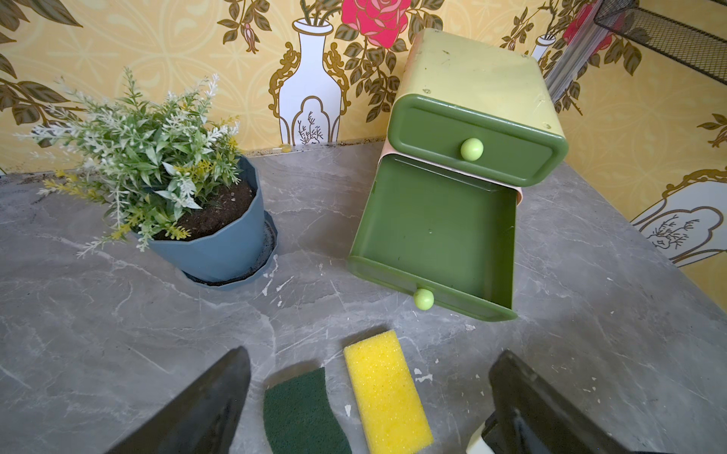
Which side of centre would the round light green knob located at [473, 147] appear on in a copy of this photo wrongly mirrored left-to-right once, left or right? Format: JSON
Answer:
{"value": "left"}
In top-left-origin pixel coordinates, would checking whether the y of the round light green knob exceeds the y of the sponge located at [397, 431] return true? Format: JSON
Answer:
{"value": "no"}
Would a small pan to the left move the round light green knob closer to the edge of the picture? Format: JSON
Answer:
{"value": "yes"}
